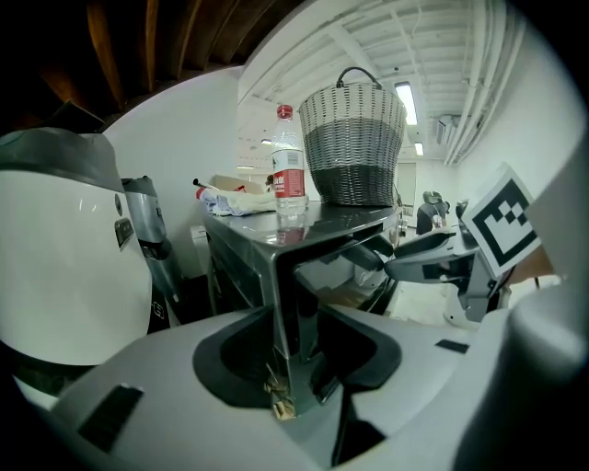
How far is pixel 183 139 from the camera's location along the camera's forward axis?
0.903 metres

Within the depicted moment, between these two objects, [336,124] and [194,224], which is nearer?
[336,124]

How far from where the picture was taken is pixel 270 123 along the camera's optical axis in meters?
2.629

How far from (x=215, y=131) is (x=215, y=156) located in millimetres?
276

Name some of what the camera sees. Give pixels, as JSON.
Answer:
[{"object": "white rounded appliance", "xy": [65, 268]}]

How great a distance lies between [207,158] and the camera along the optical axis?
1.130m

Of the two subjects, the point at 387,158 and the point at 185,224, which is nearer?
the point at 387,158

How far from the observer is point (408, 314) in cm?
113.5

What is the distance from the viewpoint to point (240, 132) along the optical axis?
116.99 inches

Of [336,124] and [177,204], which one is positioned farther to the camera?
[177,204]

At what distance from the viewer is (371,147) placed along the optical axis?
36.0 cm

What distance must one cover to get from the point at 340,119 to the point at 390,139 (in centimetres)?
18.8

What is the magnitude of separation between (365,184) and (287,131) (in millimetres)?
303

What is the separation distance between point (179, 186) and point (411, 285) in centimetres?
294.7

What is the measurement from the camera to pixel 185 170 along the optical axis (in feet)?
3.327

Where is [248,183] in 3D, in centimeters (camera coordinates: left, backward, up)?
(51.6, -146.8, 60.0)

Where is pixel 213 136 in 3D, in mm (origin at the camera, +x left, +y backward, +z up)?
(811, -1099, 1008)

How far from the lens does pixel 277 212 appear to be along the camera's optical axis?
29.6cm
